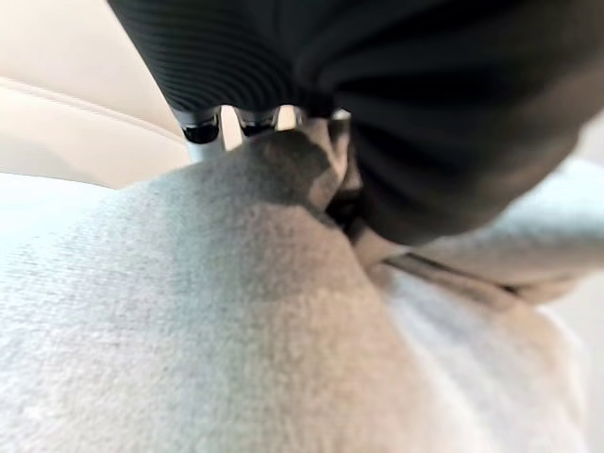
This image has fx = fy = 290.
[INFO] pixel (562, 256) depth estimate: 8.0cm.
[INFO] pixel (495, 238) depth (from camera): 8.6cm.
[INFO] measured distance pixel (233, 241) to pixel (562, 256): 9.1cm.
